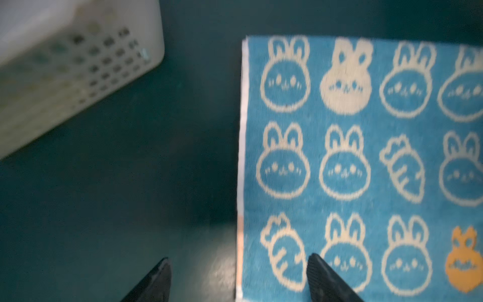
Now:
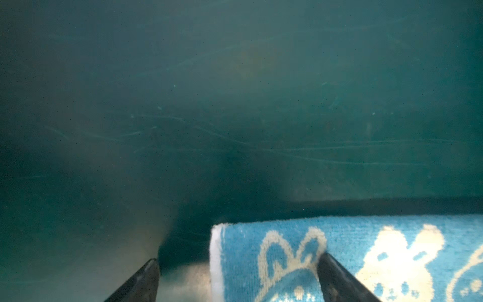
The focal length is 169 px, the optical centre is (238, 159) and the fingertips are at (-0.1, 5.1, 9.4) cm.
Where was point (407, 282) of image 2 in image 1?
[356, 80]
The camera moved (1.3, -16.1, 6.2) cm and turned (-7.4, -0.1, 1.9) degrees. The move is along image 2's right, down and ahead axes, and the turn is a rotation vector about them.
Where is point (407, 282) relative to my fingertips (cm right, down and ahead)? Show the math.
In image 1: (356, 80)
Lens distortion: small
Without the rotation = (356, 80) rotated by (7.4, 0.1, -1.9) degrees = (362, 47)
Disparity in y = 47 - 282 = -235 px
Pixels from centre = 47 - 159 = -112 px
Depth = (focal length × move down - pixels from centre × move ahead) / disparity = (169 × (-16.1) - (-112) × 6.2) / (-235) = (-2720.9 - (-694.4)) / (-235) = -2026.5 / (-235) = 8.6 cm
Right of the camera ≈ 8.7 cm
Down from the camera ≈ 5.9 cm
Offset = (right, down, depth) - fingertips = (8.7, 5.9, 8.6) - (-0.1, 5.1, 9.4) = (8.8, 0.8, -0.8) cm
Between the fingers? no
